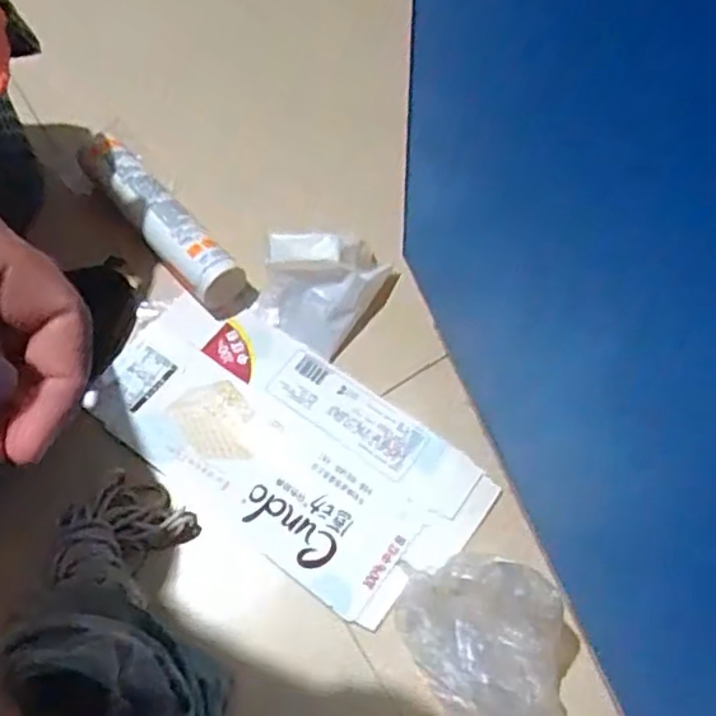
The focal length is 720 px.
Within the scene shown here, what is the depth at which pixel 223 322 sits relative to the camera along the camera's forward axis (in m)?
0.68

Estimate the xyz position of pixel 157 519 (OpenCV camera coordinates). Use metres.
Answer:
(-0.160, 0.129, 0.578)

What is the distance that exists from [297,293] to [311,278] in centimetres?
2.0

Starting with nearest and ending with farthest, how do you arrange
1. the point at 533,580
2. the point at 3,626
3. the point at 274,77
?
1. the point at 533,580
2. the point at 3,626
3. the point at 274,77

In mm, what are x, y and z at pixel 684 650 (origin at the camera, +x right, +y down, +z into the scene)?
(252, 225, 557)

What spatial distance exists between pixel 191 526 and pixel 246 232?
38.1cm

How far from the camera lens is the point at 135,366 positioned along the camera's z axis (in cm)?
65.0

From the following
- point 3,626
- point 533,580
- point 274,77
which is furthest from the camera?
point 274,77

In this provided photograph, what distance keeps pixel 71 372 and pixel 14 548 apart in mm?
439

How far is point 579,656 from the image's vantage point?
538mm

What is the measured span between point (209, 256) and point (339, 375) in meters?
0.16

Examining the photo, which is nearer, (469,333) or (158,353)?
(469,333)

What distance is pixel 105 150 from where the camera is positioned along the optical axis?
2.334ft

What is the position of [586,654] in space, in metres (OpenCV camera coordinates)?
(0.170, 0.220, 0.538)

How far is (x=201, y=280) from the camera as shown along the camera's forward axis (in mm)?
666

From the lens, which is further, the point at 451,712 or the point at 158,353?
the point at 158,353

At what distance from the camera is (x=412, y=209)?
0.53 metres

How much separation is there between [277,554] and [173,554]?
0.09m

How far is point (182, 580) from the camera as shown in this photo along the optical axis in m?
0.57

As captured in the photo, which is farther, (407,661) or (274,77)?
(274,77)

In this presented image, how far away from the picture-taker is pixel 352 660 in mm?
541

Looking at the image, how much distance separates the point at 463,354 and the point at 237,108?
33.4 centimetres

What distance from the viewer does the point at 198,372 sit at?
65.5 centimetres
